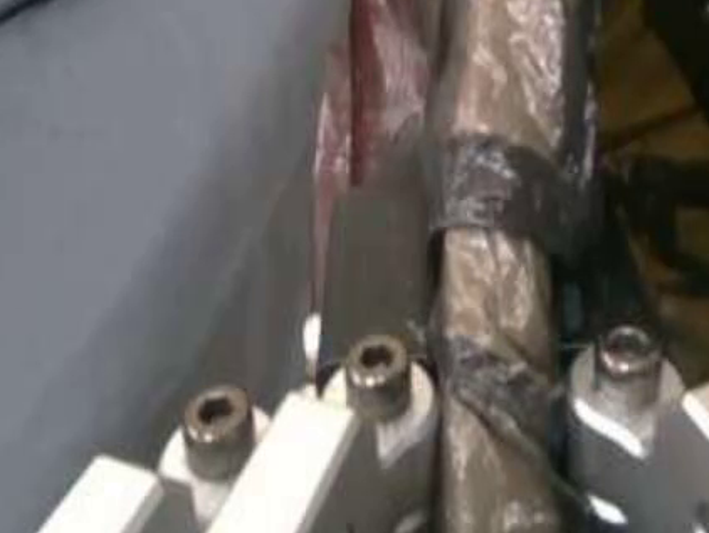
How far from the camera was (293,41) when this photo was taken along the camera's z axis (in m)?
0.650

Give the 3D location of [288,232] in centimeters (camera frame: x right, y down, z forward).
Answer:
(-4.8, -1.9, 60.1)

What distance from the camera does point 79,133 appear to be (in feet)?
2.017

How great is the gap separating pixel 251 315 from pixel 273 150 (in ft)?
0.319

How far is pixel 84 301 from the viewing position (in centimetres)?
48.0

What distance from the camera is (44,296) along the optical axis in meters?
0.493

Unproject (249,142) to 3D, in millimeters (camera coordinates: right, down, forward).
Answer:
(-73, -65, 576)

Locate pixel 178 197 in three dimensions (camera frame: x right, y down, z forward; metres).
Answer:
(-0.110, -0.033, 0.526)

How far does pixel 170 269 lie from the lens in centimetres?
49.8

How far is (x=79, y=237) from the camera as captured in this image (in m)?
0.523

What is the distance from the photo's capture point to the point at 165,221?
0.513 meters

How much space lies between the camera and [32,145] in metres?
0.623

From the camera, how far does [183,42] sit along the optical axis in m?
0.663
